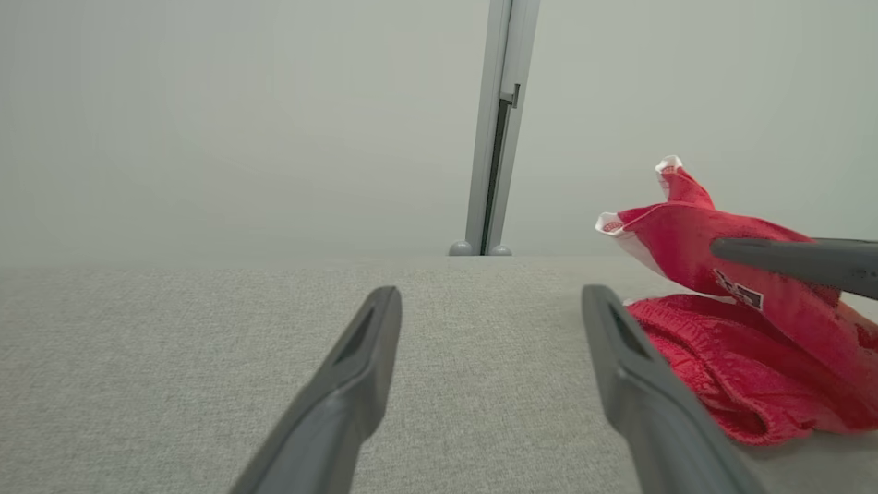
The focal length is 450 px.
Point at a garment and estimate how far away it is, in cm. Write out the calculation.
Location: (743, 367)
Edge pixels: (658, 203), (849, 433)
Size in pixels = √((849 - 658)² + (433 - 203)²) = 299 px
Physical size ≈ 17.7 cm
Depth = focal length · physical size / size in pixels = 450 · 17.7 / 299 = 26.6 cm
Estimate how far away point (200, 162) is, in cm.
60.6
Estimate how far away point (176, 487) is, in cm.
19.2
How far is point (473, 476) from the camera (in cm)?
21.8
